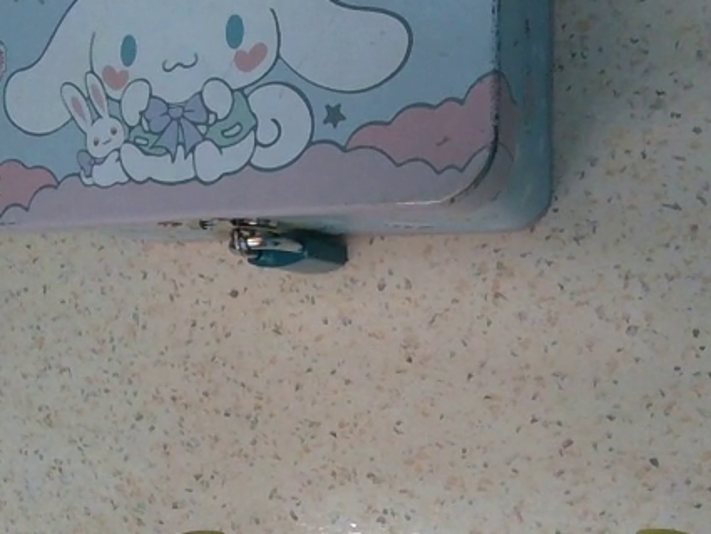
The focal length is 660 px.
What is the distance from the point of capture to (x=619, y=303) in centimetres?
19.2

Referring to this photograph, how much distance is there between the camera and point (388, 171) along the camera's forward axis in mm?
147

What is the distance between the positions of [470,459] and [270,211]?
0.108m

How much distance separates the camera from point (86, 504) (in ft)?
0.949

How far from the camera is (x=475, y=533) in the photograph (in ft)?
0.683

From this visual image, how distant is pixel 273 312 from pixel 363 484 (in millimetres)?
72

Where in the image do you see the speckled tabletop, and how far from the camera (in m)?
[685, 330], 0.183 m

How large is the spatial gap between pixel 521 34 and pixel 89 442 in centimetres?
24.3

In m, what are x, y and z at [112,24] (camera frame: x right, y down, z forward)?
(-0.065, -0.065, 0.188)

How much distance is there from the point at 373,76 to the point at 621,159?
3.48 inches

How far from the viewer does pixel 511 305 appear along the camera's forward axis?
0.207m

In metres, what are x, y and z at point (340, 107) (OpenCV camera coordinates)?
(-0.003, -0.036, 0.154)

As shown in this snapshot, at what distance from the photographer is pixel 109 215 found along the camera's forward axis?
0.608 feet

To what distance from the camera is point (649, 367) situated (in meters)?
0.187

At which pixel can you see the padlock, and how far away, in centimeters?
(288, 248), 21.1 centimeters

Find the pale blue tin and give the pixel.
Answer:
(241,64)

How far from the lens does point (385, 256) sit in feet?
0.752

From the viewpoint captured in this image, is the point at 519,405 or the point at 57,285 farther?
the point at 57,285

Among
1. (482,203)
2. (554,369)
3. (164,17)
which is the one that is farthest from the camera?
(554,369)

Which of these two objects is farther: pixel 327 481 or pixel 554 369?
pixel 327 481
